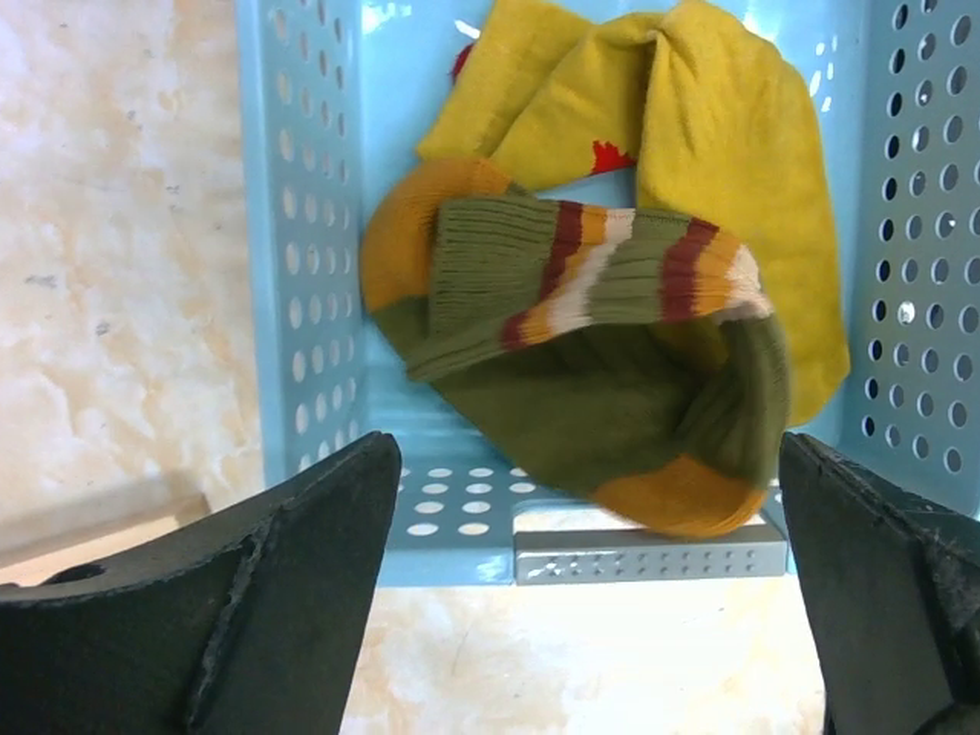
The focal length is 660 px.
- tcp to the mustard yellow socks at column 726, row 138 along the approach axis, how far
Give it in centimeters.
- Around 12.5 cm to go.
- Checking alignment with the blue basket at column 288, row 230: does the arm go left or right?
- The answer is left.
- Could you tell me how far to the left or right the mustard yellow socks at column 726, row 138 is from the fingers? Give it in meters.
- Around 0.047 m right.
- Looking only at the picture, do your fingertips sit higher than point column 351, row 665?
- Yes.
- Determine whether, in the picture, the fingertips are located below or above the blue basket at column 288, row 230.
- The fingertips appear below the blue basket at column 288, row 230 in the picture.
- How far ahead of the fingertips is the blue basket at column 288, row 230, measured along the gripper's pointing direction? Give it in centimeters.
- Looks like 6.0 cm.
